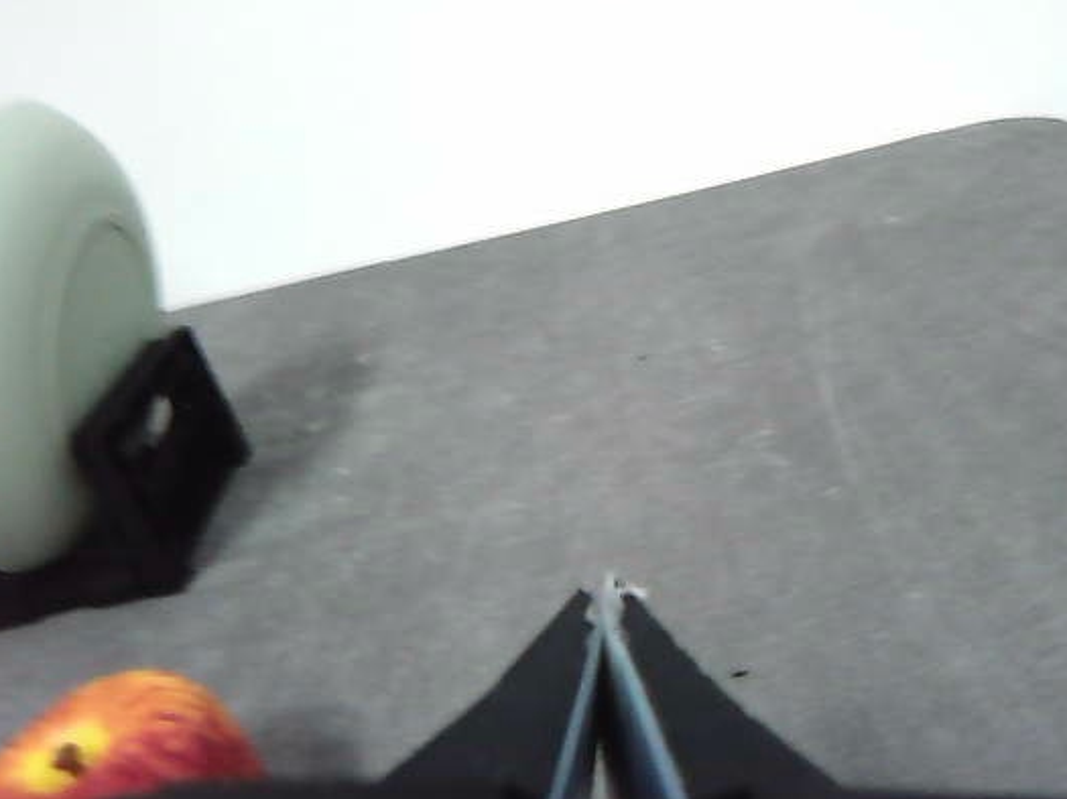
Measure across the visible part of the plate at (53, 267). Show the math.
Real size ≈ 17.8 cm
Edges: (55, 112), (55, 556)
Apparent size = 556 - 112 = 444 px
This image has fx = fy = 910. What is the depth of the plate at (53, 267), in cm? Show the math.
Distance from the camera = focal length * real size / apparent size = 910 * 17.8 / 444 = 36.5 cm
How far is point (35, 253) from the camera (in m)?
0.33
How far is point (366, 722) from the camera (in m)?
0.31
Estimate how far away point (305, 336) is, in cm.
63.4
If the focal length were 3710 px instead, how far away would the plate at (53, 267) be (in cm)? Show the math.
Distance from the camera = focal length * real size / apparent size = 3710 * 17.8 / 444 = 148.7 cm
